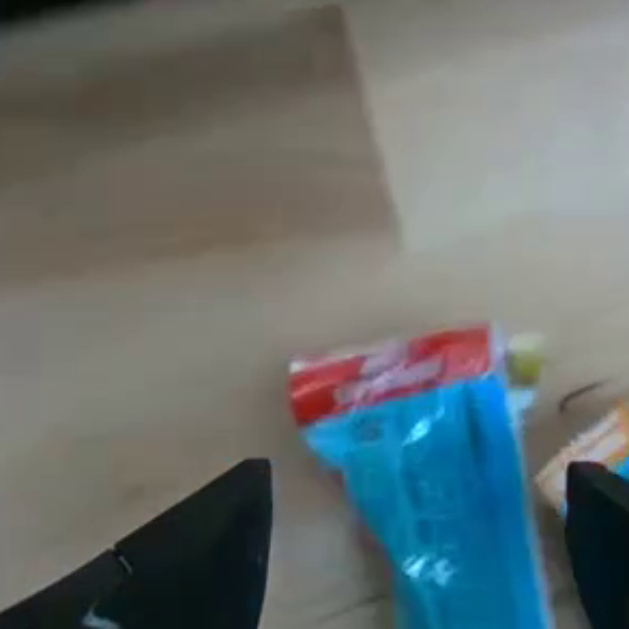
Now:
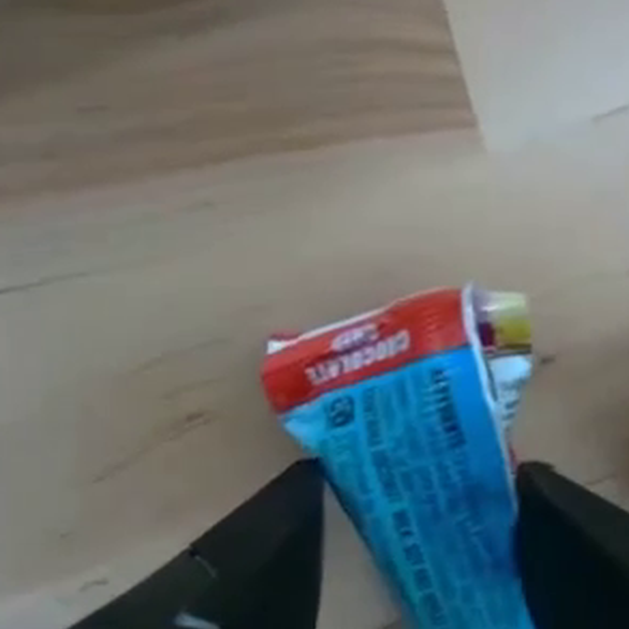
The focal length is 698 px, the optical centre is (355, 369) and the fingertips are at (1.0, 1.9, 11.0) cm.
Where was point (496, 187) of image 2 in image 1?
[415, 281]
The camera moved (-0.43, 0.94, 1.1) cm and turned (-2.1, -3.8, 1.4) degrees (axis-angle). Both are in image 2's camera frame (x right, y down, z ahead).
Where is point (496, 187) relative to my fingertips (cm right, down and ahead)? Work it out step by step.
Same point in image 1: (415, 281)
Lens distortion: small
Corrected for the turn = (415, 281) rotated by (2.1, 3.8, -1.4) degrees = (460, 252)
Shift in y = 252 - 187 = 65 px
Pixels from centre = 252 - 369 = -117 px
Depth = (focal length · move down - pixels from centre · move ahead) / shift = (698 · 0.94 - (-117) · 1.1) / 65 = (656.12 - (-128.7)) / 65 = 784.82 / 65 = 12.1 cm
Right of the camera = (x - centre x) · depth / focal length = (496 - 355) · 12.1 / 698 = 2.4 cm
Down from the camera = (y - centre y) · depth / focal length = (187 - 369) · 12.1 / 698 = -3.2 cm
Offset = (right, down, depth) - fingertips = (2.4, -3.2, 12.1) - (1.0, 1.9, 11.0) = (1.4, -5.1, 1.1) cm
Between the fingers? no
